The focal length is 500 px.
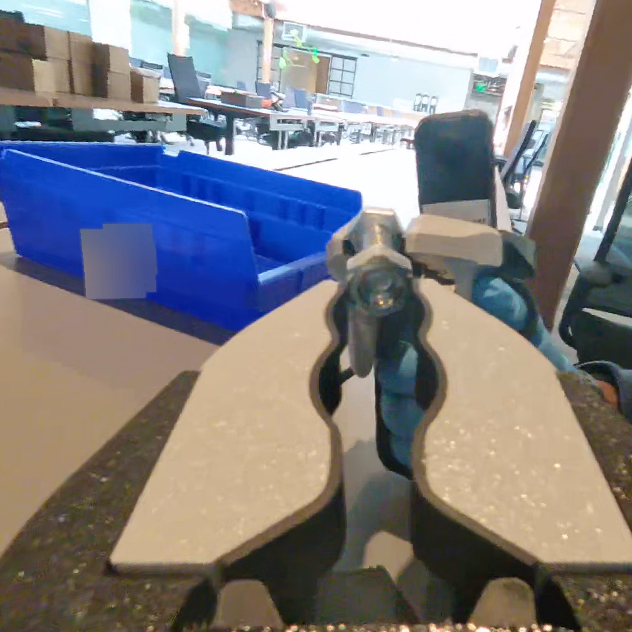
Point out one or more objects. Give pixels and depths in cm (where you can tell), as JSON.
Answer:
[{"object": "blue bin", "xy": [171, 225]}, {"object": "hex nut", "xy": [376, 288], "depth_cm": 13.8}]

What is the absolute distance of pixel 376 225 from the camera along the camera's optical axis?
15.4cm

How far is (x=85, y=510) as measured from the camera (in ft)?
0.237

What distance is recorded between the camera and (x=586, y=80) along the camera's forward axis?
1517 mm

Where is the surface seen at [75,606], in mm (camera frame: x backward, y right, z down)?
(-61, -27, 34)

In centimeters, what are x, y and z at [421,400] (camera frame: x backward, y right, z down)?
(-10.7, 2.4, 1.9)

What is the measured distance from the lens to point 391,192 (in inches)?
49.95

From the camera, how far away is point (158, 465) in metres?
0.078

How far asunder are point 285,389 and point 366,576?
16.5 centimetres

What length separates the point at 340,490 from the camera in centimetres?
7.4

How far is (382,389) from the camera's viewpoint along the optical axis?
249mm

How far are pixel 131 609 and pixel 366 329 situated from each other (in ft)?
0.481

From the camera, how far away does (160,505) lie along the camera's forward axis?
72 millimetres
